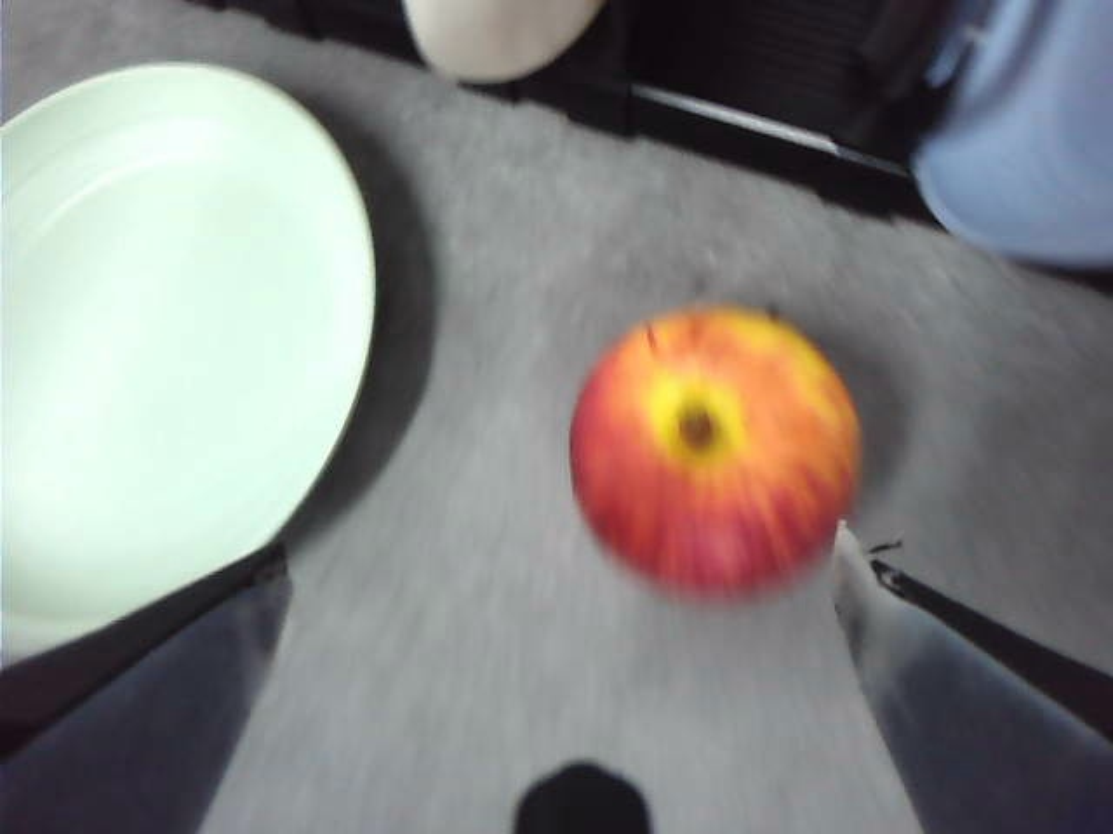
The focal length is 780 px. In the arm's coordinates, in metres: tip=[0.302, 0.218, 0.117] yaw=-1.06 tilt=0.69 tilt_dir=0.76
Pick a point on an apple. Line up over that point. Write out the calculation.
Apple: pixel (715, 447)
Going straight down, the gripper lands at: (636, 602)
Offset right in the picture ≈ 0.025 m
Offset up in the picture ≈ 0.032 m
Picture right, in the arm's axes = (cos(yaw), sin(yaw)) = (cos(-1.06), sin(-1.06)) = (0.489, -0.872)
Picture up, in the arm's axes = (-sin(yaw), cos(yaw)) = (0.872, 0.489)
Move = offset right × picture right + offset up × picture up = 0.025 × (0.489, -0.872) + 0.032 × (0.872, 0.489) = (0.040, -0.006) m
New position = tip + move = (0.302, 0.218) + (0.040, -0.006) = (0.342, 0.212) m
Distance to move = √(0.040² + (-0.006)²) = 0.040 m
Lined up before moving (within 0.02 m)? 0.040 ≥ 0.02, so no
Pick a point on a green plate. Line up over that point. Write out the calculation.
Green plate: pixel (157, 330)
Going straight down, the gripper lands at: (636, 602)
Offset right in the picture ≈ -0.173 m
Offset up in the picture ≈ 0.096 m
Picture right, in the arm's axes = (cos(yaw), sin(yaw)) = (cos(-1.06), sin(-1.06)) = (0.489, -0.872)
Picture up, in the arm's axes = (-sin(yaw), cos(yaw)) = (0.872, 0.489)
Move = offset right × picture right + offset up × picture up = -0.173 × (0.489, -0.872) + 0.096 × (0.872, 0.489) = (-0.001, 0.198) m
New position = tip + move = (0.302, 0.218) + (-0.001, 0.198) = (0.301, 0.416) m
Distance to move = √((-0.001)² + 0.198²) = 0.198 m
Lined up before moving (within 0.02 m)? 0.198 ≥ 0.02, so no
